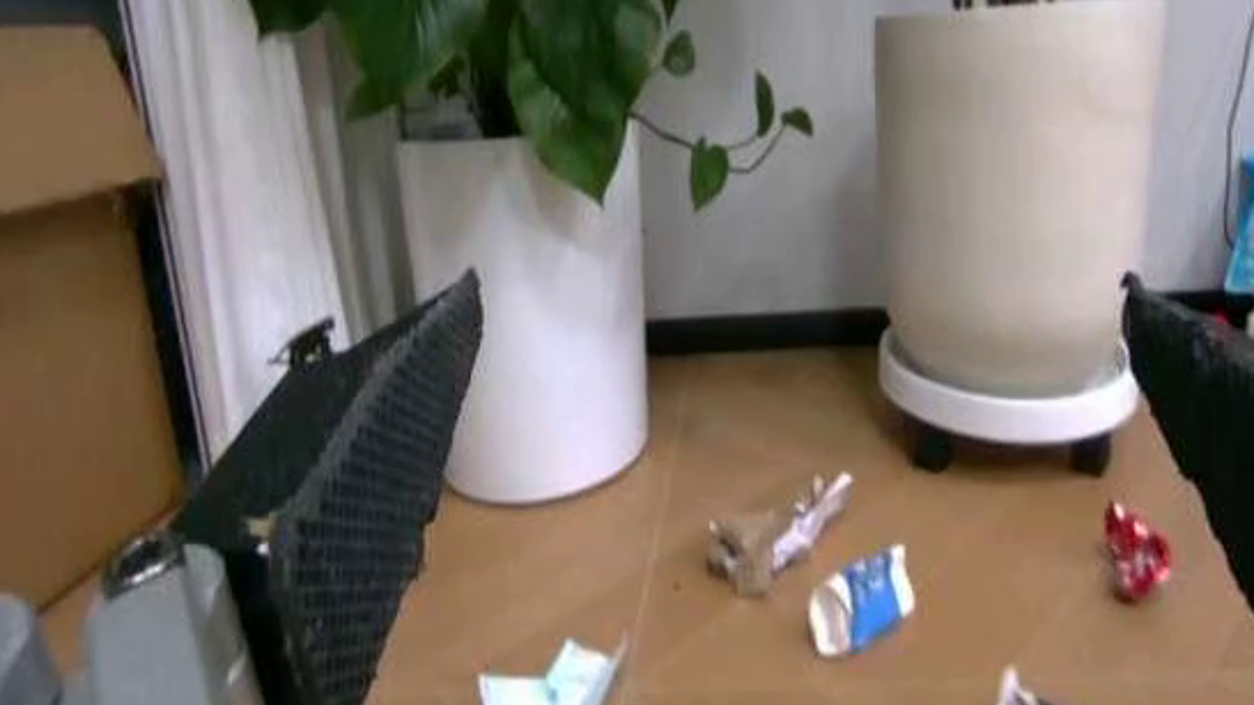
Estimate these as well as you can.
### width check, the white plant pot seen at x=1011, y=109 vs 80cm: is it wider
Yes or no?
no

